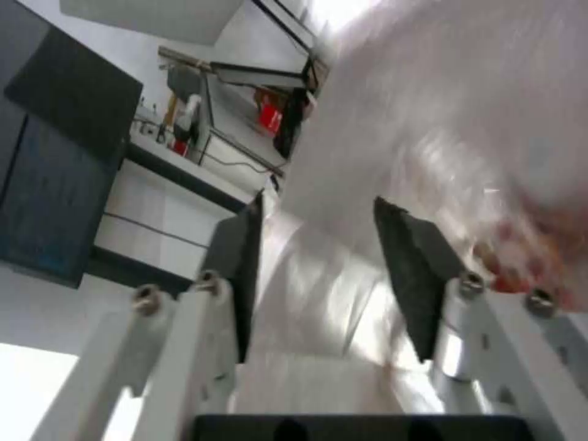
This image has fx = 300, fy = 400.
Distance of point column 283, row 384 from the lens (millimeters)?
Close to 280 mm.
What's the distance to point column 109, row 141 from the camera position (millimeters)?
Estimated at 919 mm.
Does point column 106, row 293 appear closer to the camera than point column 230, row 66 in this picture?
yes
